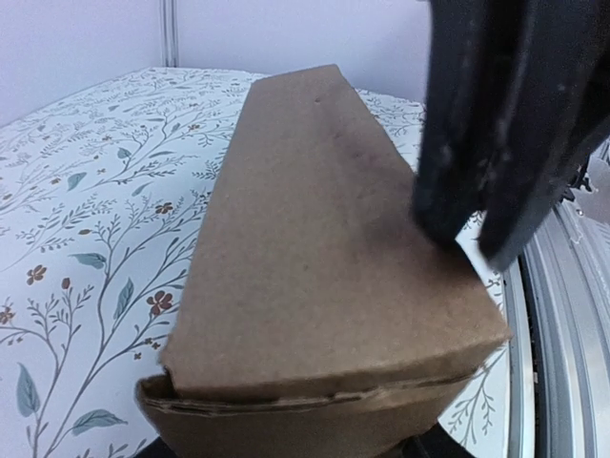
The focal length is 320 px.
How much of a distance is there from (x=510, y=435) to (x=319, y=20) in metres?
0.674

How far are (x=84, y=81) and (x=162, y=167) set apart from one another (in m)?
0.475

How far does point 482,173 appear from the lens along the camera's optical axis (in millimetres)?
57

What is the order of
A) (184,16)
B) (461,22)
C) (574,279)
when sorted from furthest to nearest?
(184,16) → (574,279) → (461,22)

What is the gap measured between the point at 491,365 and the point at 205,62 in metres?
0.797

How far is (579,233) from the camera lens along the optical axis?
24.3 centimetres

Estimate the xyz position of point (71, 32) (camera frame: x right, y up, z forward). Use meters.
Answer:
(-0.460, 0.382, 0.457)

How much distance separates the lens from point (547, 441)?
10.3cm

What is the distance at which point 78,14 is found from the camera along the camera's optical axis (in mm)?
452

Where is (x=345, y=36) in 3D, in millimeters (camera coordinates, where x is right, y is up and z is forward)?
(84, 363, 556)

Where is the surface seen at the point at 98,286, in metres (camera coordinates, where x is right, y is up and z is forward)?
(-0.124, -0.038, 0.169)

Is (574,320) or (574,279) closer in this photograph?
(574,320)

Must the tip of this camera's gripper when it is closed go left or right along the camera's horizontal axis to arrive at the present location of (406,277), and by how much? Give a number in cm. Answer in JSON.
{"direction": "right", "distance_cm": 1.9}

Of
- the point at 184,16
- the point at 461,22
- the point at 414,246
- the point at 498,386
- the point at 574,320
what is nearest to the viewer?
the point at 461,22

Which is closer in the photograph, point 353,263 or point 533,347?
point 353,263

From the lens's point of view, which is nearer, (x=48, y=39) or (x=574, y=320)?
(x=574, y=320)

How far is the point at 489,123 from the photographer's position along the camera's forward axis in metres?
0.051

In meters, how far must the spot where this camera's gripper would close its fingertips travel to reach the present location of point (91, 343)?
0.120

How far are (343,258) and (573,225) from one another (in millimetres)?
328

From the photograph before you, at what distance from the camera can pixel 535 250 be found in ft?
0.723

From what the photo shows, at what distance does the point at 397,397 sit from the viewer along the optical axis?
1.88 inches

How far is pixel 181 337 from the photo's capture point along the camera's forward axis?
5.3 cm

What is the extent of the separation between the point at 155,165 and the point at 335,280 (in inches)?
11.20

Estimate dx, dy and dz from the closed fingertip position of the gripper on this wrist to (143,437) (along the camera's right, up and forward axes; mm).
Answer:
(-67, -37, 13)

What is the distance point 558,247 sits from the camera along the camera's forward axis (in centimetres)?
22.4

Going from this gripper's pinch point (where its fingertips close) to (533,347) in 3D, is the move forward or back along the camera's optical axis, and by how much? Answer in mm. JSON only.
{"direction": "forward", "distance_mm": 58}

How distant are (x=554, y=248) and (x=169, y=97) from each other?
566mm
